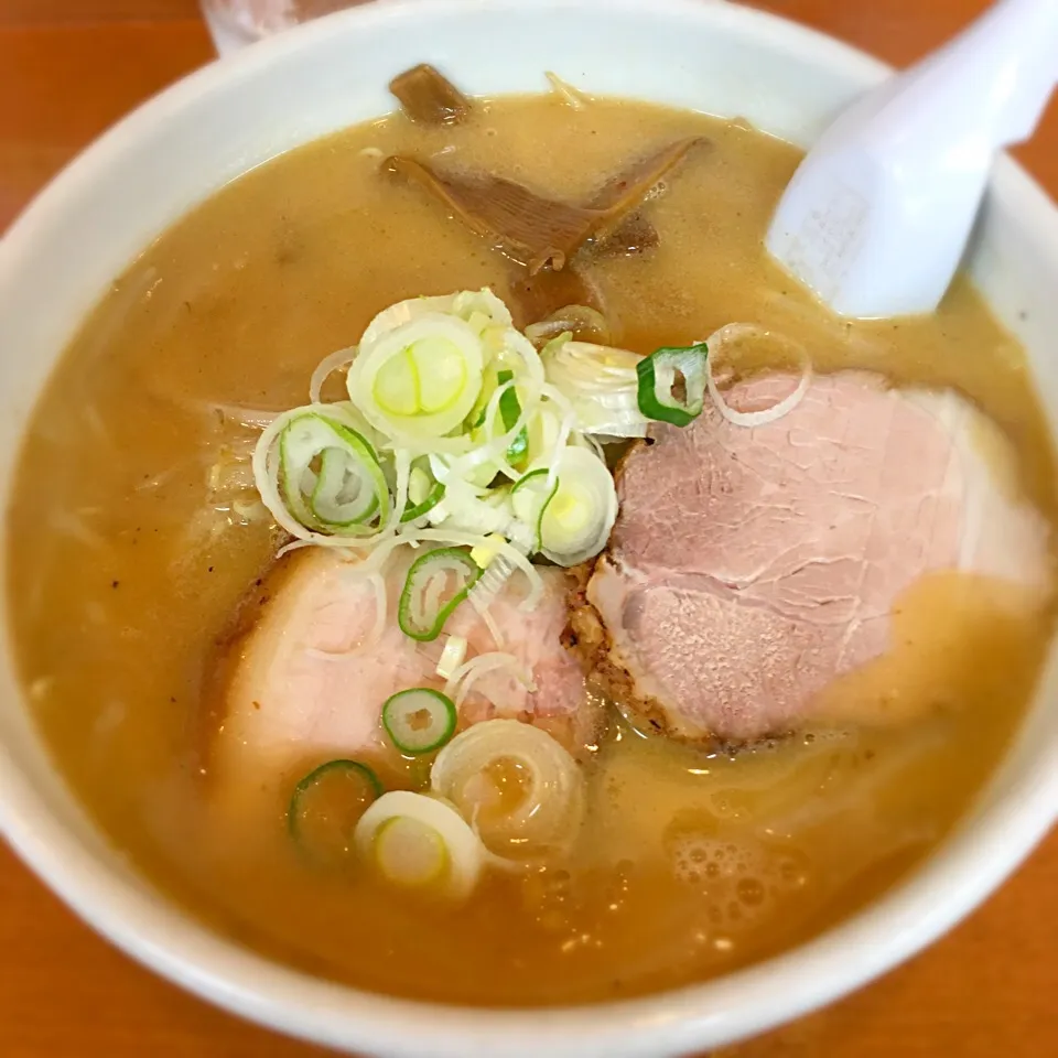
<question>In this image, is the sliced green onion at [515, 773] narrower than 11 millimetres? Yes or no?</question>
<answer>No</answer>
<question>Estimate the scallion ring at [331, 475]'s real width, not how big it looks in the image.</question>
<answer>19 millimetres</answer>
<question>Say the depth of the scallion ring at [331, 475].</question>
<answer>286 millimetres</answer>
